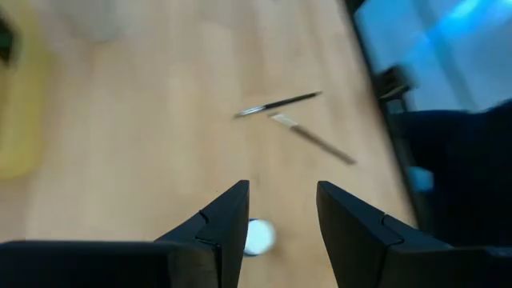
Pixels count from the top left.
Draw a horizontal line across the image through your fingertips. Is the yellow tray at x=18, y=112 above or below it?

above

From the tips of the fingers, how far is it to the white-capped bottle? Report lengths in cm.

approximately 11.9cm

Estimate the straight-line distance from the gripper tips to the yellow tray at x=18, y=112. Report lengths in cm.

approximately 33.1cm

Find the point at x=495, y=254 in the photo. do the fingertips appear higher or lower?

higher

